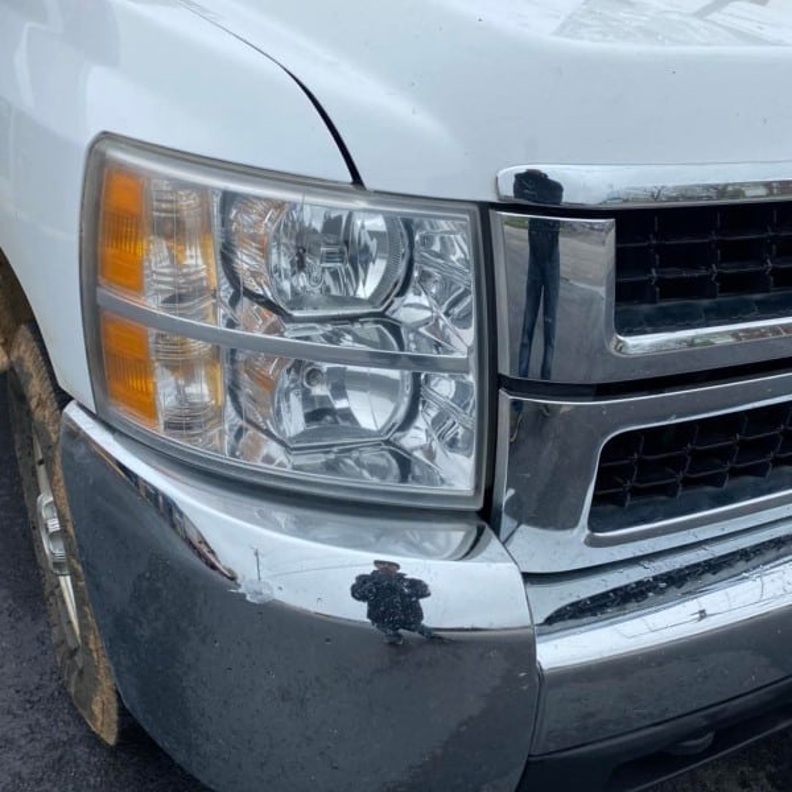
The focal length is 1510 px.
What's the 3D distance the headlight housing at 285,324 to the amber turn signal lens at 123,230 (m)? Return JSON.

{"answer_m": 0.20}

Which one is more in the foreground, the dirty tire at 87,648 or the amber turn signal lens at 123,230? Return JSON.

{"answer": "amber turn signal lens"}

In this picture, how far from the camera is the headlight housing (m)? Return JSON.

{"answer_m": 1.63}

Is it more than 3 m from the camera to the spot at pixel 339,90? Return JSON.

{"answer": false}

